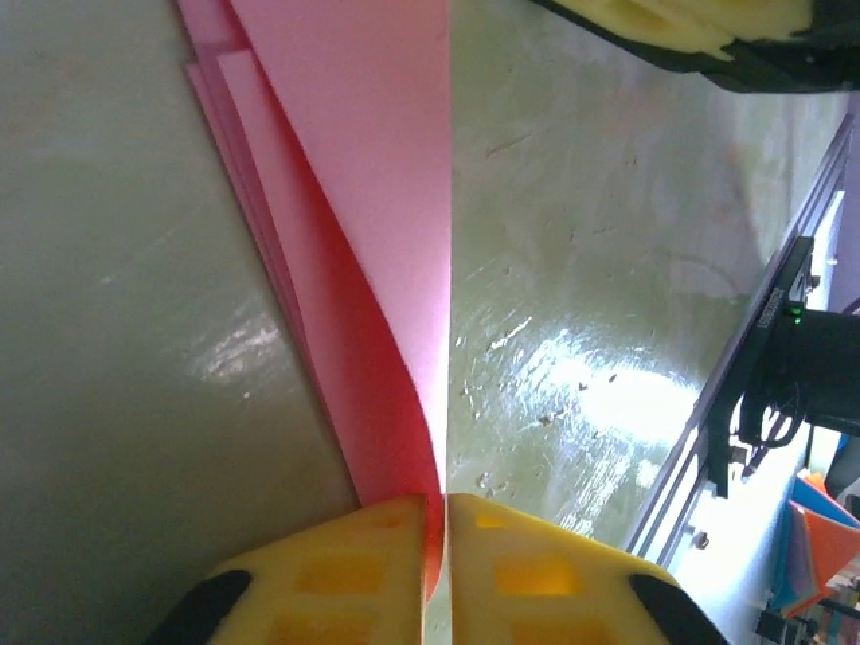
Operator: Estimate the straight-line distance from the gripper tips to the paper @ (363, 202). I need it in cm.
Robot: The gap between the jaw tips and the paper @ (363, 202) is about 5.2 cm.
